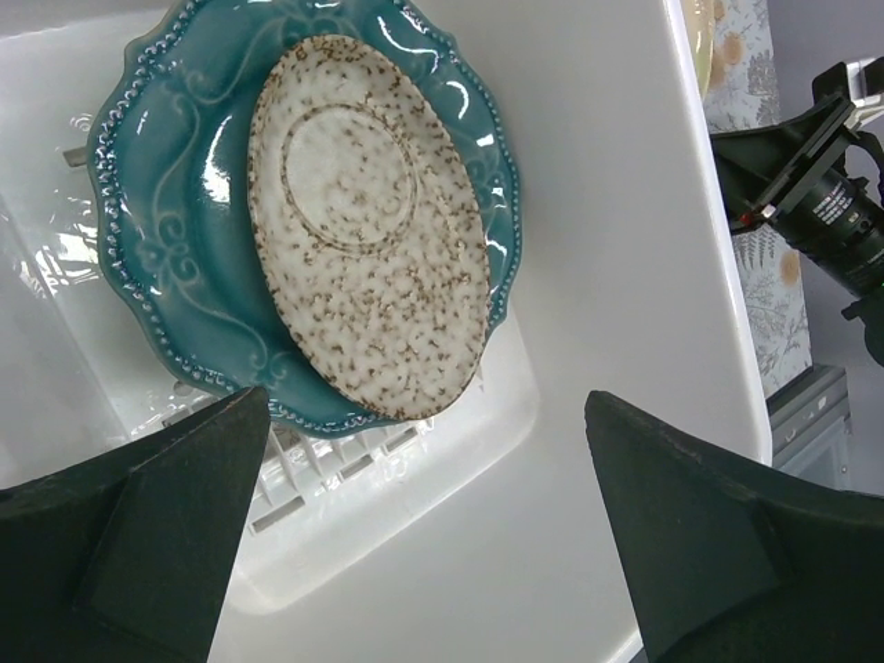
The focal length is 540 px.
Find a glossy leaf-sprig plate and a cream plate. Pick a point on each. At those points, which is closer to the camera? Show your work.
Glossy leaf-sprig plate: at (170, 131), depth ≈ 20.5 cm
Cream plate: at (366, 221), depth ≈ 24.7 cm
Compare the depths: 20.5 < 24.7
Answer: glossy leaf-sprig plate
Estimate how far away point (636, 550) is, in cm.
11.3
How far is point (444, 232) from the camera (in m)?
0.269
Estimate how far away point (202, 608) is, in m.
0.108
